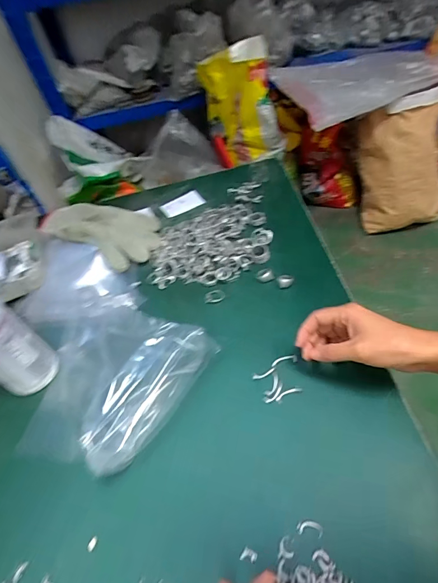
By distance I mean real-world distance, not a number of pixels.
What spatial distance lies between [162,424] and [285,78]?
1.445 metres

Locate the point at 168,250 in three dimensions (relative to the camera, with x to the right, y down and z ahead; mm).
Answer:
(-87, -70, 604)

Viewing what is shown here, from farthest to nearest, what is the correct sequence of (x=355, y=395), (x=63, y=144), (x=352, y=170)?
(x=352, y=170) → (x=63, y=144) → (x=355, y=395)

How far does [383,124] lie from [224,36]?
765 millimetres

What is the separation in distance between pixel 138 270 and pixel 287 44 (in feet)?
4.607

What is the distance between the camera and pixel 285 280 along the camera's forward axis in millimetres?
501

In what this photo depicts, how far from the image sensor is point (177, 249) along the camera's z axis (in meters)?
0.596

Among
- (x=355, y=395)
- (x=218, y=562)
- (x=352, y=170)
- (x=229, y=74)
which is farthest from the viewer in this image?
(x=352, y=170)

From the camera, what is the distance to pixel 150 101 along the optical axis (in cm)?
150.1

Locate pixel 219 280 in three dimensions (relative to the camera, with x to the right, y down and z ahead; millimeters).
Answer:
(0, -17, 527)

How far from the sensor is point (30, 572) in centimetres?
33.6

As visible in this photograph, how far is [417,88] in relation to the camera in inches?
53.57

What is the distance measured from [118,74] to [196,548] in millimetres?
1651

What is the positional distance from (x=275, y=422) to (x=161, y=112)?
1.469 meters

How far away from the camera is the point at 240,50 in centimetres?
129.8

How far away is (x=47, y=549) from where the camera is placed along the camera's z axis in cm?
34.6

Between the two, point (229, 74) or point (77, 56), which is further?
point (77, 56)

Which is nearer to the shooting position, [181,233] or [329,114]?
[181,233]

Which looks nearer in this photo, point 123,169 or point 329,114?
point 329,114

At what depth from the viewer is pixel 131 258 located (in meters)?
0.579

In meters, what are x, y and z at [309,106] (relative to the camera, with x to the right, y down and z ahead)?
(0.334, -0.684, 1.290)

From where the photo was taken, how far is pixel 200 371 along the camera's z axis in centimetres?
41.2

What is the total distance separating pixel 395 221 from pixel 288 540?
1.516m
